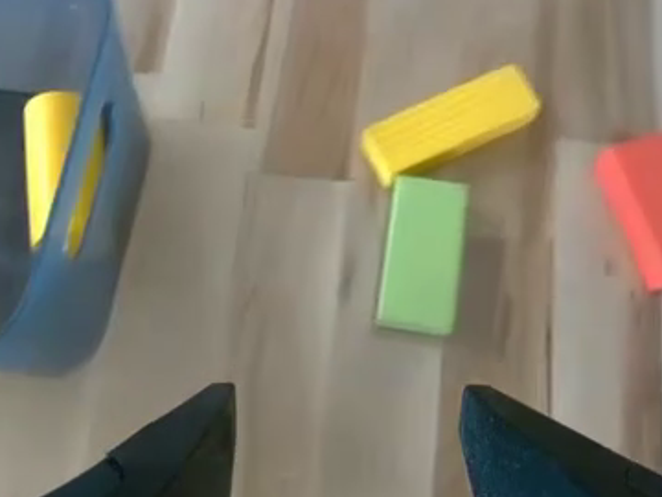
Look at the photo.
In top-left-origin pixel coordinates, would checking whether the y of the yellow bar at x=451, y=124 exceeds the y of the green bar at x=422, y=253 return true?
No
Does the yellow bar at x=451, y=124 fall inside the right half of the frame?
Yes
